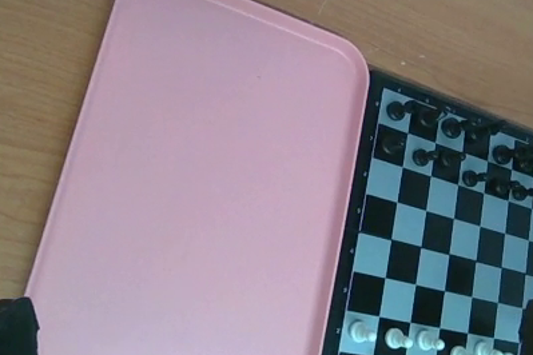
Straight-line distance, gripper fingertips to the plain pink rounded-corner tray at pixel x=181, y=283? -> approx. 29.8 cm
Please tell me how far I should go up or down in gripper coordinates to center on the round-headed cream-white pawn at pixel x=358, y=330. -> down 23.5 cm
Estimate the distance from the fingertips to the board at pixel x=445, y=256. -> approx. 40.0 cm
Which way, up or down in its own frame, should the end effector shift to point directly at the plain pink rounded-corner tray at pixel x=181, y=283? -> down
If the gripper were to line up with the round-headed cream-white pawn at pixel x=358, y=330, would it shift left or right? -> right
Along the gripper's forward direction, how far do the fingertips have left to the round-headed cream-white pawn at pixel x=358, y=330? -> approx. 23.9 cm
